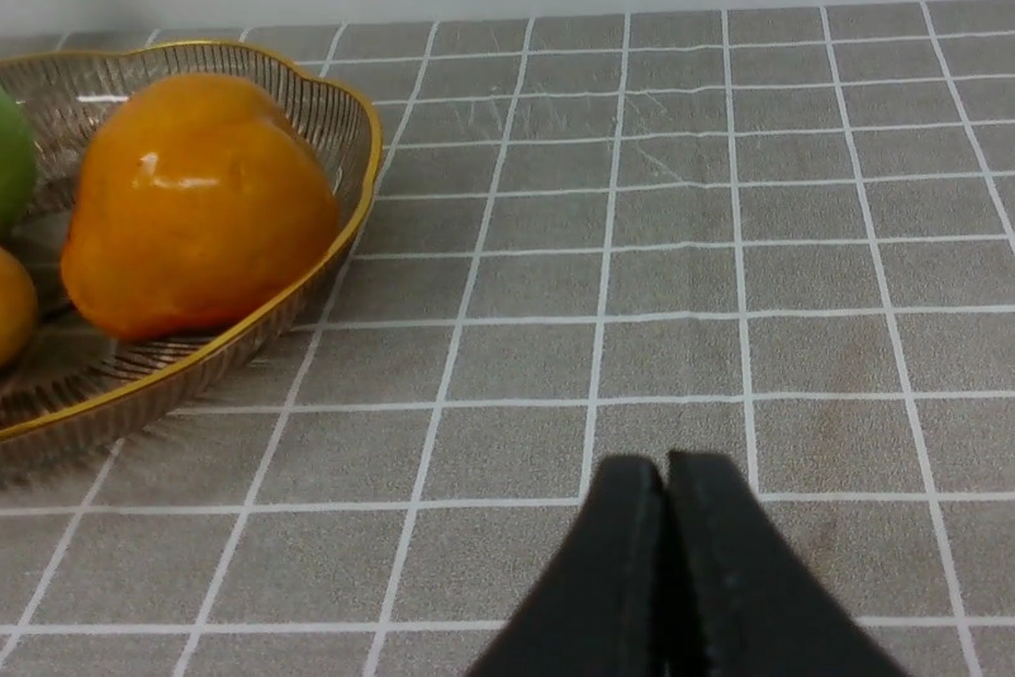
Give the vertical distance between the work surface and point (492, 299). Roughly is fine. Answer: 0 in
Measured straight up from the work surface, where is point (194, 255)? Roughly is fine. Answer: 2 in
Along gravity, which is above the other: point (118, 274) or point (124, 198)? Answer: Point (124, 198)
